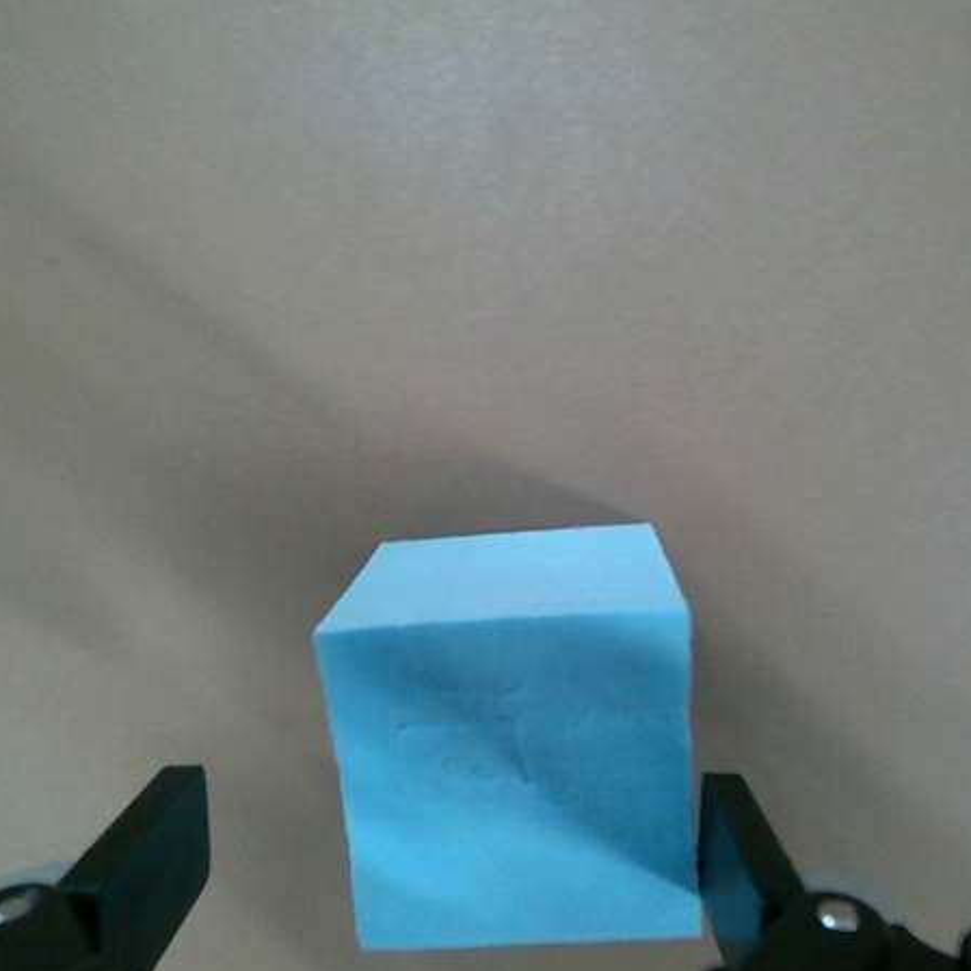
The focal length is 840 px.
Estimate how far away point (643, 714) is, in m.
0.135
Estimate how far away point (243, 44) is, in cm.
17.2
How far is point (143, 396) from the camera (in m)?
0.187
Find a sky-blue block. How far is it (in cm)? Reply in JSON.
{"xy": [507, 673], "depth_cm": 13.4}
